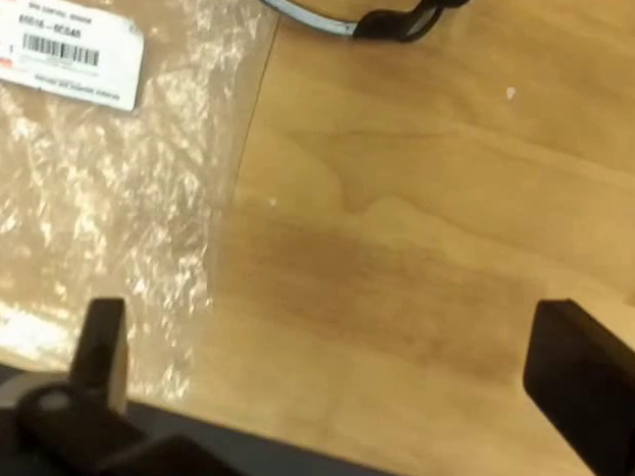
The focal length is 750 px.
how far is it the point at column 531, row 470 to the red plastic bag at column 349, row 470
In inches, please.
not in this picture
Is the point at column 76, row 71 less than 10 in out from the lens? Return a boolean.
false
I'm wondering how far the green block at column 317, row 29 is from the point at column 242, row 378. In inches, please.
can't see any green block
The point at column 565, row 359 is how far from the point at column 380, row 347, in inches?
12.8 in
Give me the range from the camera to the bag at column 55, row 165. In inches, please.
17.2 in
